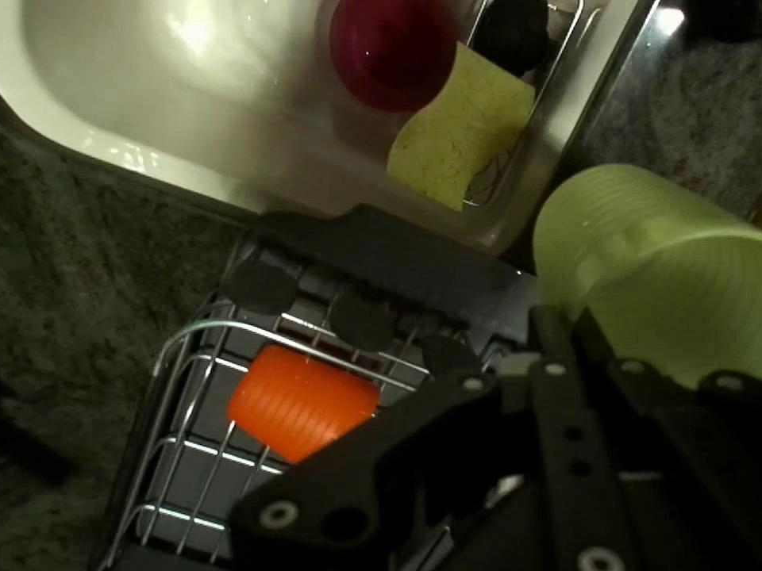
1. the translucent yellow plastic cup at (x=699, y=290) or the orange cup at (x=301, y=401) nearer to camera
the translucent yellow plastic cup
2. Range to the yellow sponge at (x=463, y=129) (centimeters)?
~45.2 cm
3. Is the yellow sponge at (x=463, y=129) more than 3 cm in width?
yes
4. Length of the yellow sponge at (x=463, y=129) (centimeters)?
~11.3 cm
